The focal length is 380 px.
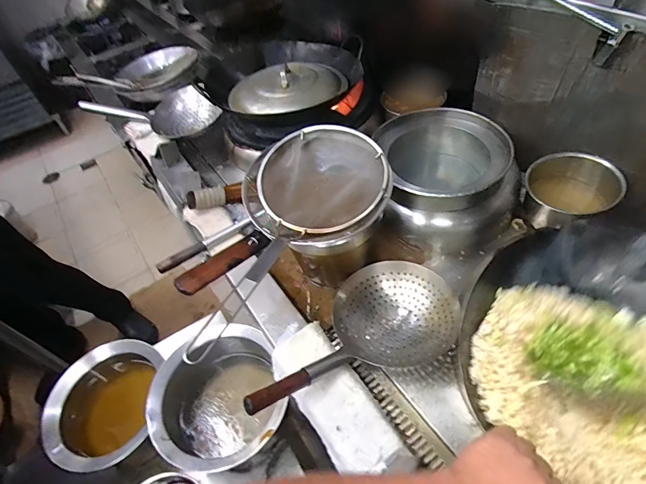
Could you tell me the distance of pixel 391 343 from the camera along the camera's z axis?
75.6 cm

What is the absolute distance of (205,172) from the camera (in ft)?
4.17

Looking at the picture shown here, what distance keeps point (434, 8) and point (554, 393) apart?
1001 millimetres

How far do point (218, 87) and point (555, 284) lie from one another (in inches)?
39.77

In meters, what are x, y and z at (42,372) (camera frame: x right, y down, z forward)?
(-1.157, 0.540, 1.568)

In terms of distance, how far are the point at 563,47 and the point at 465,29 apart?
0.38m

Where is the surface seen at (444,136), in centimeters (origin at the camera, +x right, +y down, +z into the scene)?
(29.5, -25.5, 92.1)

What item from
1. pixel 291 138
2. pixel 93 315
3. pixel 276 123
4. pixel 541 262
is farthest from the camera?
pixel 93 315

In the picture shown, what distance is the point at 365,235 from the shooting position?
0.71 metres

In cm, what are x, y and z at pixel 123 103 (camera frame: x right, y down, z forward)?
(-82.6, -57.1, 157.1)

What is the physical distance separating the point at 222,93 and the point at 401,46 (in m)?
0.54

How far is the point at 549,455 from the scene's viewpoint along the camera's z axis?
19.15 inches

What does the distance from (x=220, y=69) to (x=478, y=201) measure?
82.7cm

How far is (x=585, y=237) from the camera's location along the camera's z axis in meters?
0.66

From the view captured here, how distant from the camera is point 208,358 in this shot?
0.88 m

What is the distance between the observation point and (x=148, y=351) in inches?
37.27

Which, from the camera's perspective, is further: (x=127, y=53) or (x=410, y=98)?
(x=127, y=53)

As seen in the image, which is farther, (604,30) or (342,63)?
(342,63)

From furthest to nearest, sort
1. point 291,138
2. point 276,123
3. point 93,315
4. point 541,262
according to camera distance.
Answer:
1. point 93,315
2. point 276,123
3. point 291,138
4. point 541,262

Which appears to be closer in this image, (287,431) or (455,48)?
(287,431)

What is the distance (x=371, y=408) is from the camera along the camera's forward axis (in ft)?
2.05

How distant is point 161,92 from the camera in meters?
1.42

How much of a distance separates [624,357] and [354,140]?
1.926 feet
